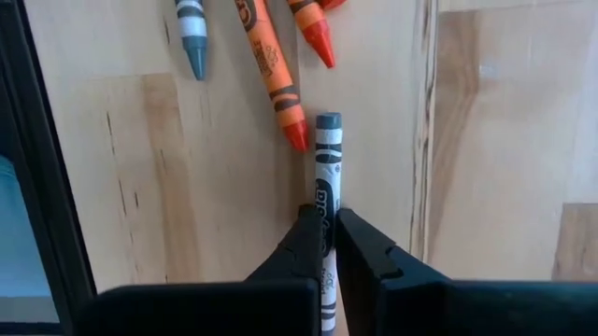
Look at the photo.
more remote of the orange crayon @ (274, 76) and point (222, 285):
The orange crayon @ (274, 76)
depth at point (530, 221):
104 mm
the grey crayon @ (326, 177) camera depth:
101 mm
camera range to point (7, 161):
120 mm
